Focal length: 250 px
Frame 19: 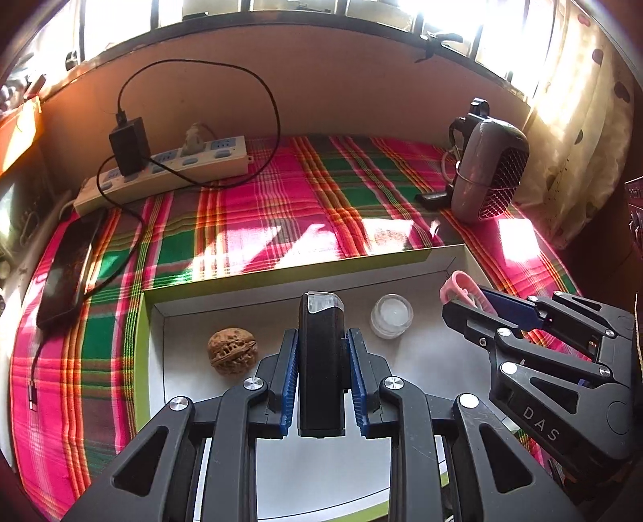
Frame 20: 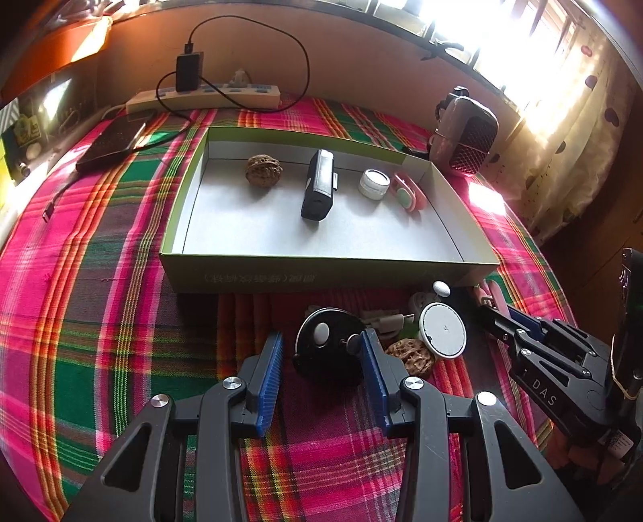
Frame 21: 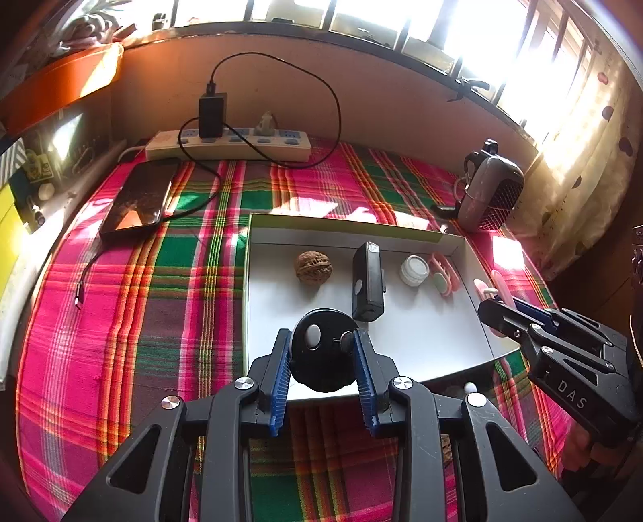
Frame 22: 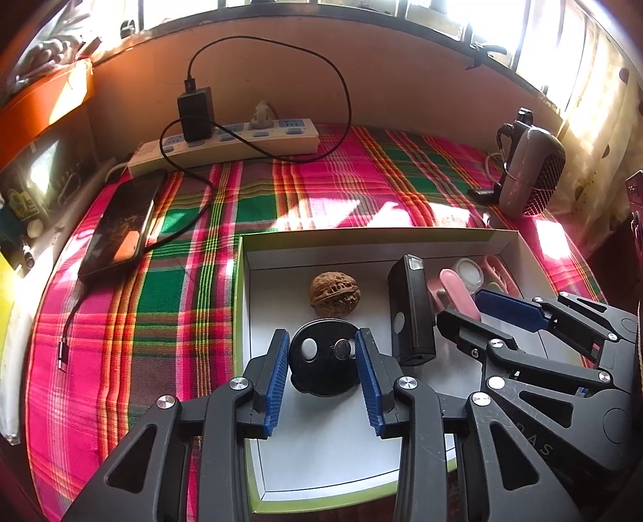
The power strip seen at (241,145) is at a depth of 254 mm.
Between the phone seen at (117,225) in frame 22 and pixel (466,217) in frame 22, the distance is 362 mm.
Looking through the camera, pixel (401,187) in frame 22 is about 260 mm away.
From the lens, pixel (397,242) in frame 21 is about 247 mm away.
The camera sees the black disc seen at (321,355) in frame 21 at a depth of 108 mm.
